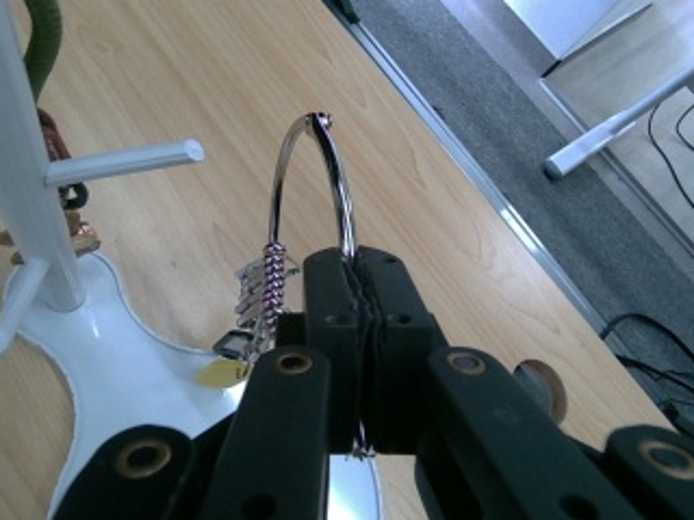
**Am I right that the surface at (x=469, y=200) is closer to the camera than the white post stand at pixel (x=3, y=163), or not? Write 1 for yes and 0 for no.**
0

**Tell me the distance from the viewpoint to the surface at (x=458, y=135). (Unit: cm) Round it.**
141 centimetres.

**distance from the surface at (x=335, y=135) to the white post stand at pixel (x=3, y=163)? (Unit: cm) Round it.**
27 centimetres.

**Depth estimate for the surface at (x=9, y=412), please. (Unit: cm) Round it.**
22 centimetres.

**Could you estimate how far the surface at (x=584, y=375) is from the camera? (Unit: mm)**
376 millimetres.

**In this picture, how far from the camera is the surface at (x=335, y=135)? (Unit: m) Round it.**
0.37 metres.

